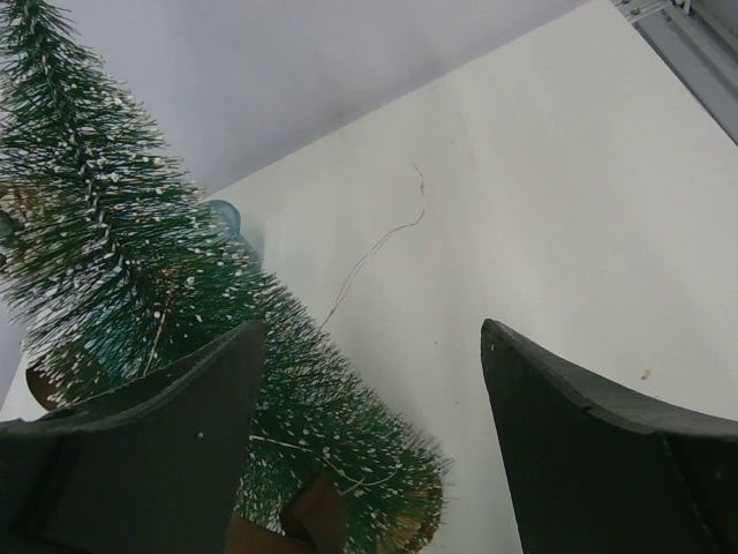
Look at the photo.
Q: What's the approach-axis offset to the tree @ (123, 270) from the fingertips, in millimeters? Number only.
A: 23
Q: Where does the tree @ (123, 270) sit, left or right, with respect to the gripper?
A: left
